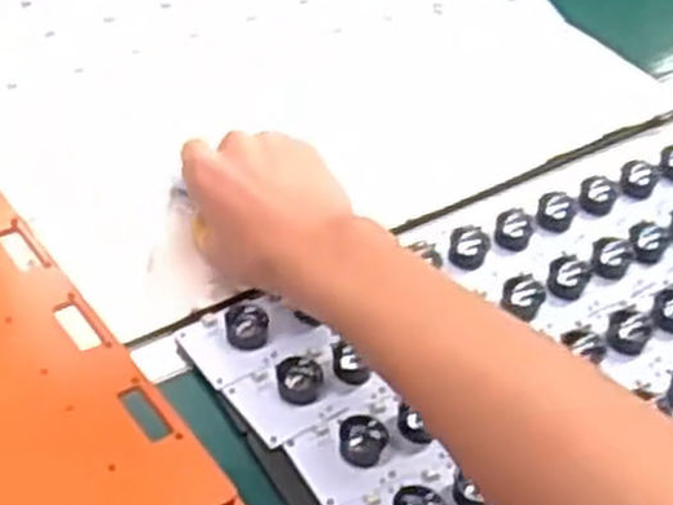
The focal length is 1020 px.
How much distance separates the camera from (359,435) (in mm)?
483

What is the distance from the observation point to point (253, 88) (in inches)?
27.02

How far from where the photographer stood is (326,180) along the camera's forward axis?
1.722 ft

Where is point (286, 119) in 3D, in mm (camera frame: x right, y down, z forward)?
(-35, -85, 667)

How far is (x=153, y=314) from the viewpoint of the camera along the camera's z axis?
543mm

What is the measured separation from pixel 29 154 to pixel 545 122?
0.339 meters

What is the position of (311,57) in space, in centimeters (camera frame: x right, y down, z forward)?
(-2.1, -13.4, 71.9)

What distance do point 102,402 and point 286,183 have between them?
149 millimetres

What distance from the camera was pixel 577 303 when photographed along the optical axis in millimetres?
586

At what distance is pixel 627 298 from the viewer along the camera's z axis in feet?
1.949

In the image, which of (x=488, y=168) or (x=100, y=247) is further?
(x=488, y=168)

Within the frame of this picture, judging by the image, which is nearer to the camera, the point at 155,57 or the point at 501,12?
the point at 155,57

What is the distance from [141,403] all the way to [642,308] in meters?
0.282

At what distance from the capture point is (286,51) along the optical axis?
28.38 inches

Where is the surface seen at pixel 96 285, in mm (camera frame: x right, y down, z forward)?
(-134, 18, 554)

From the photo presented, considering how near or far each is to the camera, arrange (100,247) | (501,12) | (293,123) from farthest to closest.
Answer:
(501,12)
(293,123)
(100,247)

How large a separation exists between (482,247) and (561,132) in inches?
5.60

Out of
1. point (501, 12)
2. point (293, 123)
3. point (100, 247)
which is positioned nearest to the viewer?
point (100, 247)

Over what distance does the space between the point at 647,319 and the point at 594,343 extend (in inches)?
1.56

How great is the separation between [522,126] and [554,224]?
105 mm

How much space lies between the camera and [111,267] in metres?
0.564

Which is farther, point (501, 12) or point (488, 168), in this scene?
point (501, 12)

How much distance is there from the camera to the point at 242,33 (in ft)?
2.406
